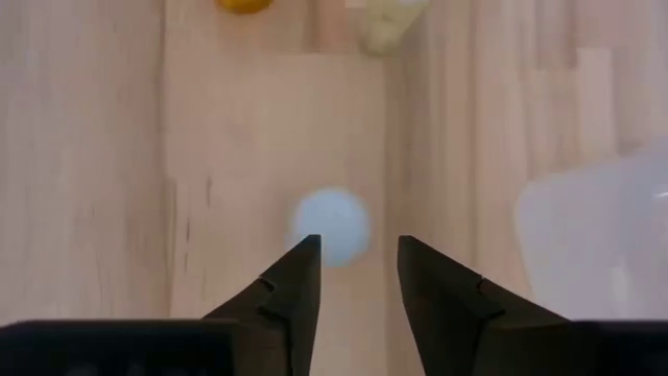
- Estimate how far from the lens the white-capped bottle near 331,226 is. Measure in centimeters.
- 17.7 centimeters
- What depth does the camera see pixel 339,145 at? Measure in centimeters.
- 18.0 centimeters
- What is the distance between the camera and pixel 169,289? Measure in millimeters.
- 167 millimeters
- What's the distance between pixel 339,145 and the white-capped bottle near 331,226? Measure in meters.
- 0.042 meters
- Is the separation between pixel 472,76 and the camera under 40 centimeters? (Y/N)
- Y
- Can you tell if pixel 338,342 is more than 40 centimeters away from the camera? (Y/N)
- N
